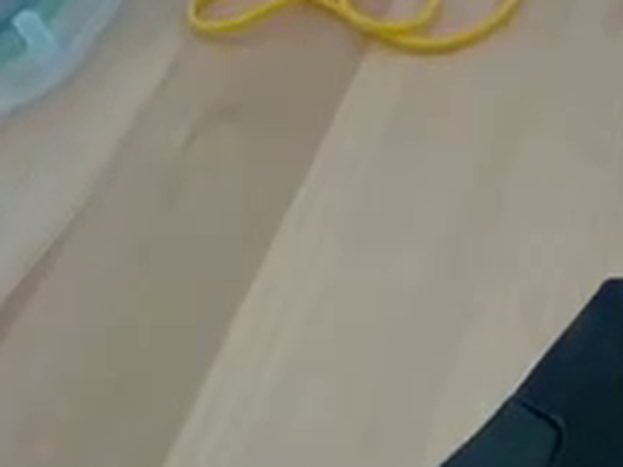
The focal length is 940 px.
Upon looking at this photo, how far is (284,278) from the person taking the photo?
20.3 cm

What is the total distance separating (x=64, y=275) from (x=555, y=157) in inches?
4.27

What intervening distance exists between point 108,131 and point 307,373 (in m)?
0.084

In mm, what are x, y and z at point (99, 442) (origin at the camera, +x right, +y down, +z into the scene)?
(-38, 39, 193)

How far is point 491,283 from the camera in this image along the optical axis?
19.0cm

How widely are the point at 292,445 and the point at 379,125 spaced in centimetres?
7.6

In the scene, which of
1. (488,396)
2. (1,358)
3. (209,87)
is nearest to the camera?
(488,396)

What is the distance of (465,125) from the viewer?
0.699 feet

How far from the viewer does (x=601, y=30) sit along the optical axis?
0.220 m

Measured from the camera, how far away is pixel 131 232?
0.219 metres

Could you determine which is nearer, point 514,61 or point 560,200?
point 560,200

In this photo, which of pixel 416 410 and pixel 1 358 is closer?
pixel 416 410

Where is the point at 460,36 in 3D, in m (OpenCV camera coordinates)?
(0.036, -0.049, 0.226)

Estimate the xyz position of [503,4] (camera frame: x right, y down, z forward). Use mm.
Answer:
(48, -58, 231)

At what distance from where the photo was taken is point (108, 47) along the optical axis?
25.3cm

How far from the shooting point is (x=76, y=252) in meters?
0.219

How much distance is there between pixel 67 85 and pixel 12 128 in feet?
0.054

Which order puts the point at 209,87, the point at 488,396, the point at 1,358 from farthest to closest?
the point at 209,87
the point at 1,358
the point at 488,396

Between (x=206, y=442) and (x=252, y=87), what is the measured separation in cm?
8.8

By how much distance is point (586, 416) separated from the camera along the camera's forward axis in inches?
2.75

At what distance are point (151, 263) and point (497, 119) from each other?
0.082m

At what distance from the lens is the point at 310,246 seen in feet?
0.674
